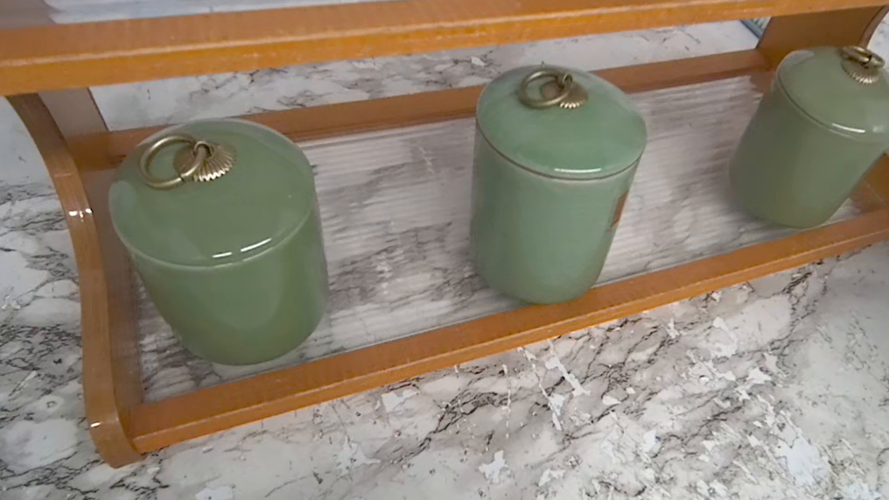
Find the true width of the sage green canister at pixel [831, 116]. Use centimeters. 7.0 centimetres
Say the depth of the sage green canister at pixel [831, 116]. Use centimeters. 31.6 centimetres
